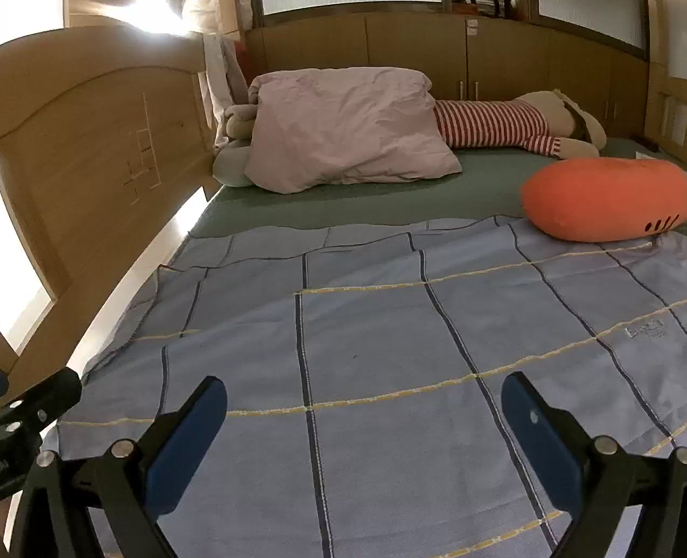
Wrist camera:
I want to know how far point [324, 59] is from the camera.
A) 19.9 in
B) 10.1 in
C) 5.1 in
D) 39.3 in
D
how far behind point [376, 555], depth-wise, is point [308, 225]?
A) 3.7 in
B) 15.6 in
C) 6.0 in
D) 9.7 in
B
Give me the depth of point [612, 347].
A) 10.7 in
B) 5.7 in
A
